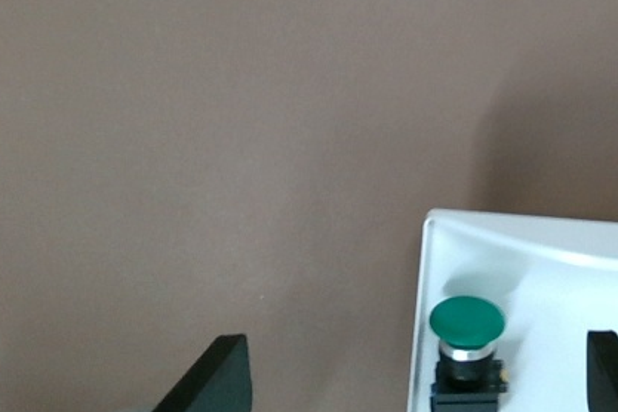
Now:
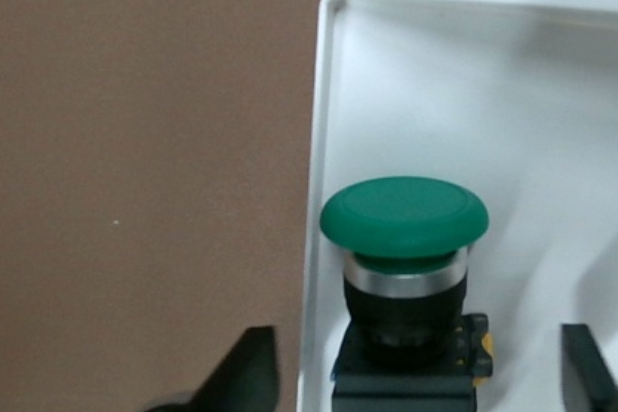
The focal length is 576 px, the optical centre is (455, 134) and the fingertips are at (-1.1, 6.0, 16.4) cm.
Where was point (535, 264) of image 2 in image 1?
[525, 334]
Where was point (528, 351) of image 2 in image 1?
[522, 375]
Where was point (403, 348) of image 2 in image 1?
[467, 381]
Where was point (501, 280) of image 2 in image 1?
[508, 342]
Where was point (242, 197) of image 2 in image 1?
[350, 279]
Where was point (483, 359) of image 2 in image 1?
[502, 384]
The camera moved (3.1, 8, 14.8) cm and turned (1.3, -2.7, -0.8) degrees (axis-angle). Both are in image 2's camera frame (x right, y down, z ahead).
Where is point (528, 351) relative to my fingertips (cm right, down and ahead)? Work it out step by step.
Same point in image 1: (522, 375)
Lens distortion: small
Without the rotation = (522, 375) rotated by (-1.3, 2.7, 0.8) degrees = (547, 393)
Disparity in y = 393 - 351 = 42 px
Pixels from centre = 393 - 134 = 259 px
Depth = (focal length * move down - pixels from centre * move ahead) / disparity = (576 * 8 - 259 * 14.8) / 42 = (4608 - 3833.2) / 42 = 774.8 / 42 = 18.4 cm
Right of the camera = (x - centre x) * depth / focal length = (528 - 455) * 18.4 / 576 = 2.3 cm
Down from the camera = (y - centre y) * depth / focal length = (351 - 134) * 18.4 / 576 = 6.9 cm
From the fingertips = (right, down, depth) - fingertips = (2.3, 6.9, 18.4) - (-1.1, 6.0, 16.4) = (3.4, 0.9, 2.0) cm
Between the fingers? no
